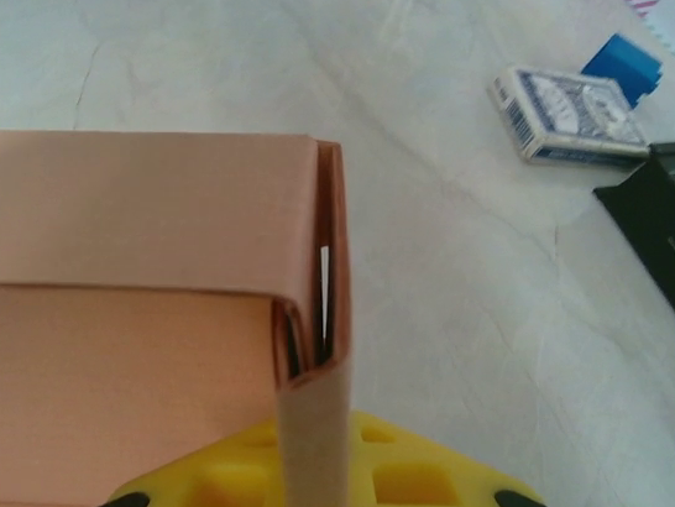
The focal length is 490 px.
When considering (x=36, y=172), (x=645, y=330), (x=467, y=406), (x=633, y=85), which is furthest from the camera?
(x=633, y=85)

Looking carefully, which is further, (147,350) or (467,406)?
(467,406)

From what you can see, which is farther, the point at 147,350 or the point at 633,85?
the point at 633,85

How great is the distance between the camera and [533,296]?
242mm

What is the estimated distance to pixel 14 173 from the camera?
6.2 centimetres

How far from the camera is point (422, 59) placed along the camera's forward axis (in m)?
0.32

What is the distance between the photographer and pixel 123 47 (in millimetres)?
240

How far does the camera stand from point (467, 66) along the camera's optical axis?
33.0 cm

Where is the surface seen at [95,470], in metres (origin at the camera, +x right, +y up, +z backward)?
(-0.052, -0.047, -0.101)

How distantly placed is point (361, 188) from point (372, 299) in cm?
6.1

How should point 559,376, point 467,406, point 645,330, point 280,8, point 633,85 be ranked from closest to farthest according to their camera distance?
point 467,406 < point 559,376 < point 645,330 < point 280,8 < point 633,85

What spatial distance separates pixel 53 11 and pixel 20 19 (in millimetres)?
17

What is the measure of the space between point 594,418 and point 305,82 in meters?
0.22

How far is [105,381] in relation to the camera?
8.5cm

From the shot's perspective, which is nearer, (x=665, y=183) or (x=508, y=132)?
(x=665, y=183)

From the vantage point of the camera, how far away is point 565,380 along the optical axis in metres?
0.22

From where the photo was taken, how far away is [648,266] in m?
0.28

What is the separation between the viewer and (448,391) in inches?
7.87

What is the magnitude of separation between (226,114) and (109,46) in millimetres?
69

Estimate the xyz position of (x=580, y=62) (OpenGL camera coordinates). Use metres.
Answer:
(0.186, 0.147, -0.382)

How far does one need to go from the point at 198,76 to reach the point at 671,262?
267 mm

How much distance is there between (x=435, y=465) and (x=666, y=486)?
0.20 metres

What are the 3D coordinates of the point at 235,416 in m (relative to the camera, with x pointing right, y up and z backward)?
(-0.020, -0.031, -0.092)
